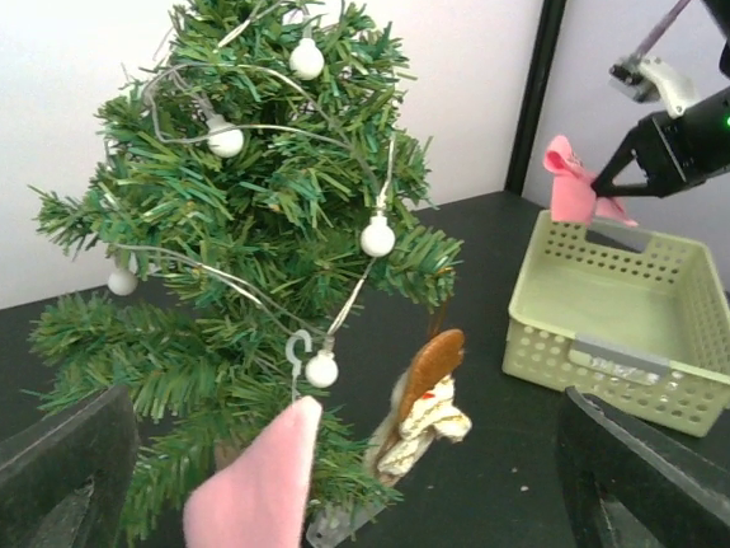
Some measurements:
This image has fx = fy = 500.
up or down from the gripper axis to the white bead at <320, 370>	Down.
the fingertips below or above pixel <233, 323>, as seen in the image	Below.
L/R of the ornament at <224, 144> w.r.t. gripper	Left.
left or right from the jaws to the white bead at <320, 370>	Left.
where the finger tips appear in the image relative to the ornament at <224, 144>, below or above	Below.
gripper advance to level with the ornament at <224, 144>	0.138 m.
